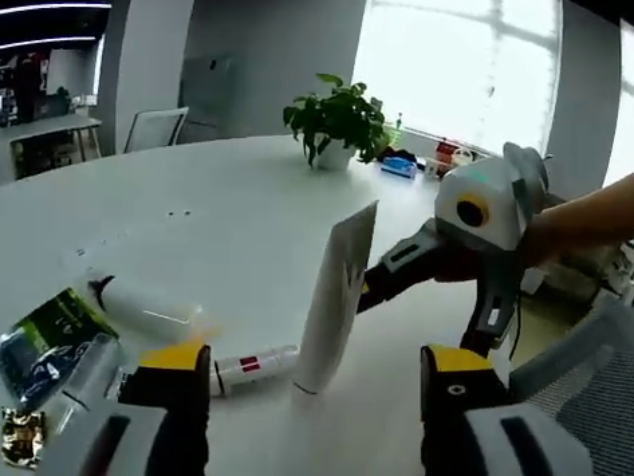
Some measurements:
Q1. Identify the one closer to the camera: point (153, 61) or the white bottle seen at (144, 305).
[A] the white bottle seen at (144, 305) [B] point (153, 61)
A1. [A]

Q2. distance camera point (266, 65)
[A] 1545 mm [B] 2544 mm
A2. [B]

Q3. Estimate depth: point (375, 153).
[A] 2086 mm [B] 980 mm [C] 4442 mm
A3. [B]

Q4. Does point (433, 317) lie farther from the camera than point (347, 259)?
[A] No [B] Yes
A4. [B]

Q5. Tell me the distance from the camera to point (91, 322).
[A] 235 mm [B] 501 mm [C] 1064 mm [D] 2263 mm
A5. [A]

Q6. Between the white bottle seen at (144, 305) and point (375, 153), what's the distance?
[A] 603 mm [B] 913 mm
A6. [B]

Q7. What's the distance from my viewpoint to point (432, 26)?
[A] 804 mm [B] 1744 mm [C] 3782 mm
A7. [B]

